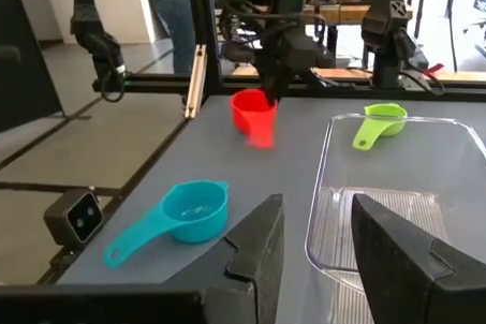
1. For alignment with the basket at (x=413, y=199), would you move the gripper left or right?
Right.
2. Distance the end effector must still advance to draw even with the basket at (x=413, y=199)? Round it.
Roughly 29 centimetres.
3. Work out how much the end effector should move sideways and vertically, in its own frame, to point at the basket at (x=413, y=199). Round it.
Right: 14 centimetres; down: 15 centimetres.
